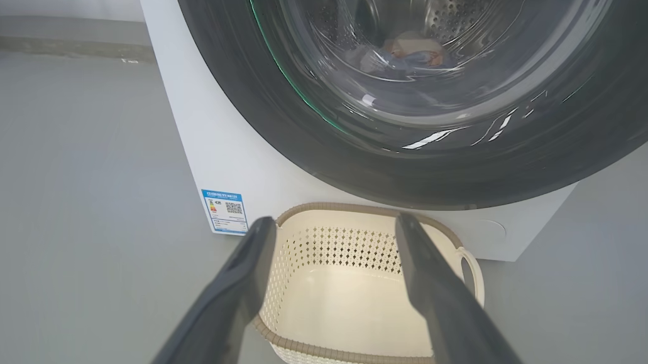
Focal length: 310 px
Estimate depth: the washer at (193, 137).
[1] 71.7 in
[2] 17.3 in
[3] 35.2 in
2
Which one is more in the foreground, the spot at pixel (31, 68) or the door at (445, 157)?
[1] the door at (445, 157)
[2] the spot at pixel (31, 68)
1
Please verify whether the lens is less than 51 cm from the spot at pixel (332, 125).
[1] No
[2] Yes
2
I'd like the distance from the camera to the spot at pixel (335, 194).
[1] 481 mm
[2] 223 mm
1
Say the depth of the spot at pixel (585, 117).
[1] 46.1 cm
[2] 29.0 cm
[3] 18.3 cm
2
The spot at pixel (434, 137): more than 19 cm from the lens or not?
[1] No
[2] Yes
2
